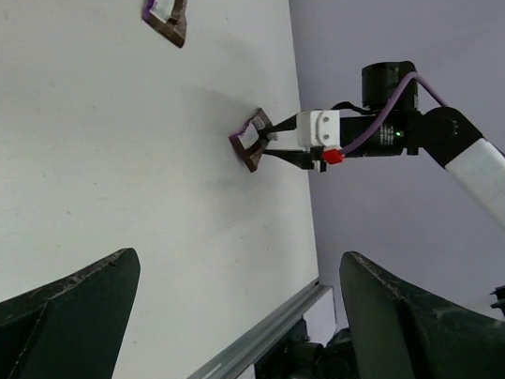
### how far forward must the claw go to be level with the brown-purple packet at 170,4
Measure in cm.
36.0 centimeters

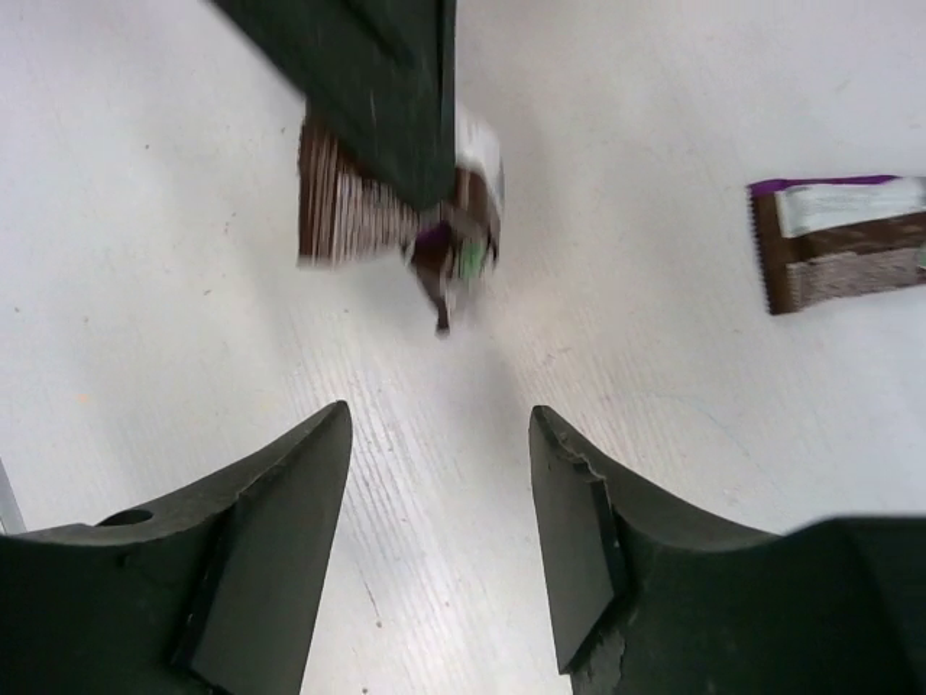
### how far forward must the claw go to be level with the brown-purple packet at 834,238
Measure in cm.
11.6 centimeters

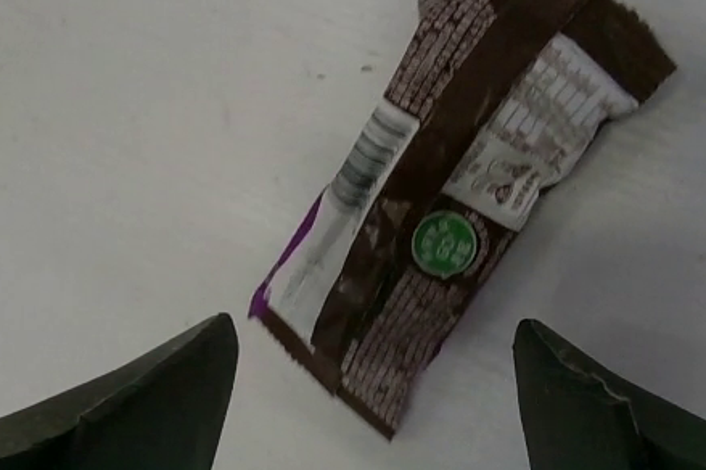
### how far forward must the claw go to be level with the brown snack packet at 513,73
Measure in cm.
3.4 centimeters

